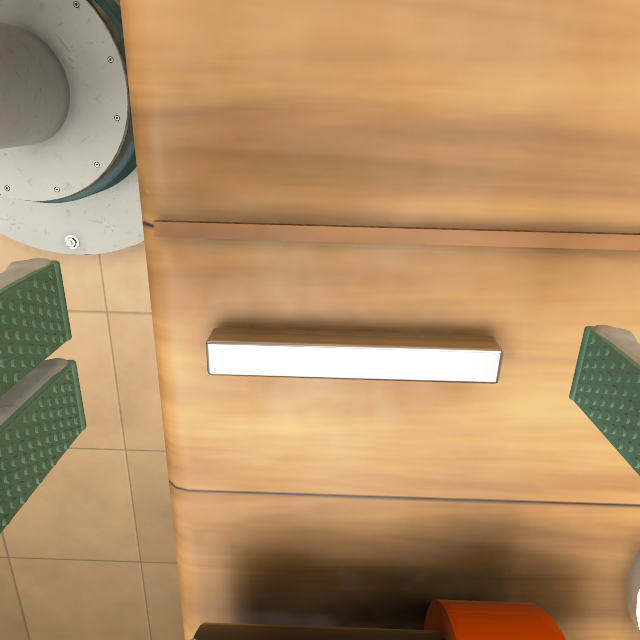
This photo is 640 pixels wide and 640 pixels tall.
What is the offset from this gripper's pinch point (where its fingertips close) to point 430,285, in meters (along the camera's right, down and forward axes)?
(0.044, -0.026, 0.044)

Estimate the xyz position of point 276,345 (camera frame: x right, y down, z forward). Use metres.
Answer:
(-0.017, 0.010, 0.213)

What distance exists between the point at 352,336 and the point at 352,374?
0.02 metres

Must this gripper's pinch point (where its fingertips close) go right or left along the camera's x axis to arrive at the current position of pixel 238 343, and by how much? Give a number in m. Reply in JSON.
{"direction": "left", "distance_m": 0.034}

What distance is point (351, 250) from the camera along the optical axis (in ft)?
0.70

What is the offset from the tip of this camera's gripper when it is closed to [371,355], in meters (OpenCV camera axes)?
(0.019, 0.003, 0.039)

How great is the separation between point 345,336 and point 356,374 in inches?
0.64

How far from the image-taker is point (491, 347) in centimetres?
21.4

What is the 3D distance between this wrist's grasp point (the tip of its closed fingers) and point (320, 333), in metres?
0.05

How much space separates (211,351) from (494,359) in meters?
0.11

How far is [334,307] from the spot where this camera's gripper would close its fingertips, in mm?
51

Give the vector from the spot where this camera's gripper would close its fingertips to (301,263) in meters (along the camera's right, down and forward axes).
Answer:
(-0.009, -0.035, 0.041)

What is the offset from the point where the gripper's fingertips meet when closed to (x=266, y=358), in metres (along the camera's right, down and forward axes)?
(-0.023, 0.004, 0.040)

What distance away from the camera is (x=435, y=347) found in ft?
0.70

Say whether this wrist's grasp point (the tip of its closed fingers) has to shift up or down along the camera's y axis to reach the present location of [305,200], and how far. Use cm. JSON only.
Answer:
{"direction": "up", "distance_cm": 5.8}

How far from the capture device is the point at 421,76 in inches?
7.49

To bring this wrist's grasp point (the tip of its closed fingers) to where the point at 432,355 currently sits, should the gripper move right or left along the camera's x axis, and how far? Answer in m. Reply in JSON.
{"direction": "right", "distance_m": 0.043}

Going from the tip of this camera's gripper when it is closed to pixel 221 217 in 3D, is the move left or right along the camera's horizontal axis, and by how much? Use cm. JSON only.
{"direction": "left", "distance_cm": 4.1}

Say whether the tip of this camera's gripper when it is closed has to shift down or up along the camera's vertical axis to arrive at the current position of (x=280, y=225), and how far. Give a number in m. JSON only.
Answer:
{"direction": "up", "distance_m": 0.048}

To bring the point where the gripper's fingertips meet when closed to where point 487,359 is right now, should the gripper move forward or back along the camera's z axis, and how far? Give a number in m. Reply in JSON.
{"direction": "forward", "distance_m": 0.038}
